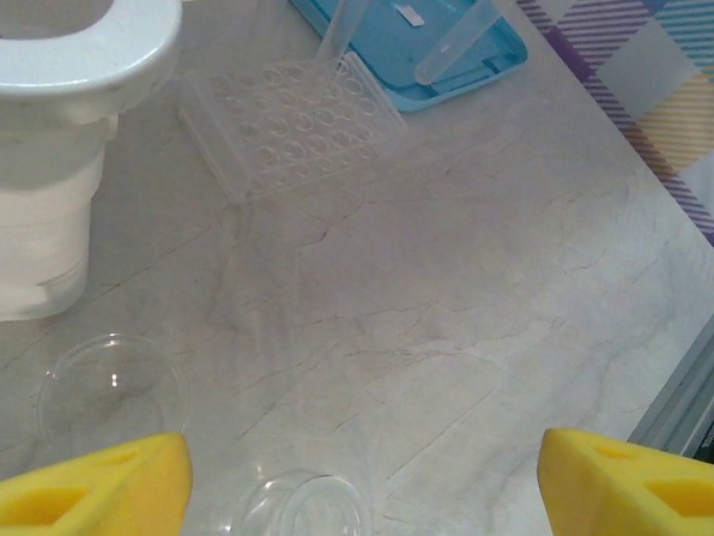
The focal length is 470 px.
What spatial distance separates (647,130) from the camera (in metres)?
0.616

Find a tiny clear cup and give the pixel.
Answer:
(301, 516)

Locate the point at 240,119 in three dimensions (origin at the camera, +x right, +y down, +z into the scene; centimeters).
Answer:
(-6.9, -8.7, 27.8)

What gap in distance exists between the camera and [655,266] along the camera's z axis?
461 mm

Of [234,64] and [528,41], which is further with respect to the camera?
[528,41]

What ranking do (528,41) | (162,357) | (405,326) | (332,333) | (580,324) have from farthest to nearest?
(528,41)
(580,324)
(405,326)
(332,333)
(162,357)

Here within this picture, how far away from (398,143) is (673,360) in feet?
1.003

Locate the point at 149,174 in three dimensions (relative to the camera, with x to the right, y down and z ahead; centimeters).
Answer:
(-12.0, -5.4, 27.3)

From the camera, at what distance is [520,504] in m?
0.278

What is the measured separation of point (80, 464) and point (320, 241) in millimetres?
234

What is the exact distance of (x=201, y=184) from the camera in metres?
0.285

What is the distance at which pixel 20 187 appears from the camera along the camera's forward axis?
118 mm

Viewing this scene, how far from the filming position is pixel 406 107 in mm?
392

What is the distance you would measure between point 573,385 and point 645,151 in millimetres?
438

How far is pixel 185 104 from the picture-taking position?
0.285 m

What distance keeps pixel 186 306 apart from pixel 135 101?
0.553 ft

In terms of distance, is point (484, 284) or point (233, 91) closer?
point (233, 91)

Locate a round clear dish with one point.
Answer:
(109, 389)

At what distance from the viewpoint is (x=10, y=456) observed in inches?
7.45
